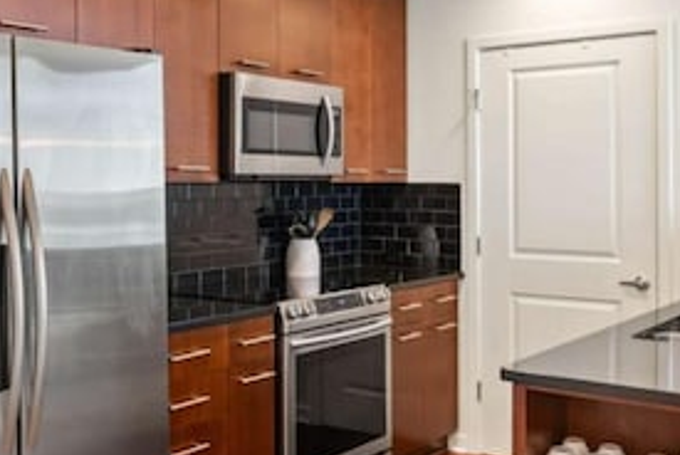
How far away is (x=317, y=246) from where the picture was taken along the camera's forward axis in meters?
4.22

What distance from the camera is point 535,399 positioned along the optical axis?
233 centimetres

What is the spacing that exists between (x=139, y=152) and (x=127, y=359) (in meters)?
0.60

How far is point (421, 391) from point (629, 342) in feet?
5.73

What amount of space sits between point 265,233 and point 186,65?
1128 mm

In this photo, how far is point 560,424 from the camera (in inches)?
96.1

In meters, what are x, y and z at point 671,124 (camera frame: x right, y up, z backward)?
(1.41, 0.44, -3.85)

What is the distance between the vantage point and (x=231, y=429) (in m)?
3.12

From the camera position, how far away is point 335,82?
13.3ft

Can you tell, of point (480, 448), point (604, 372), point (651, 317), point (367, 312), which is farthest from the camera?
point (480, 448)

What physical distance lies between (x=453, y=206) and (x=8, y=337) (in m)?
2.68

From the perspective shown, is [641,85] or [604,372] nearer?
[604,372]

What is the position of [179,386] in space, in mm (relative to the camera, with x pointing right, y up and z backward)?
(-521, -511, -2889)

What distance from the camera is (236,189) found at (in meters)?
3.99

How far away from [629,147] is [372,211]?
1.41 metres

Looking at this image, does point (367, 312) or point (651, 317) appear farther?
point (367, 312)

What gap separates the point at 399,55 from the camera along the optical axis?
14.9 feet

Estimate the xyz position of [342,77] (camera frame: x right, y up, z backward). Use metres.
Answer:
(0.01, 0.70, -4.12)

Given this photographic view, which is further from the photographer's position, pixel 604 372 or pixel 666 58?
pixel 666 58

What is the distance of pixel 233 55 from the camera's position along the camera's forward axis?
3.45 m

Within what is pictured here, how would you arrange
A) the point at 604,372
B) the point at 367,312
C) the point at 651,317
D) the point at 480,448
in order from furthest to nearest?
the point at 480,448 > the point at 367,312 > the point at 651,317 > the point at 604,372

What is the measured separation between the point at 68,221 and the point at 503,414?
272 centimetres

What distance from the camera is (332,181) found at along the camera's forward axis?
4.45 meters
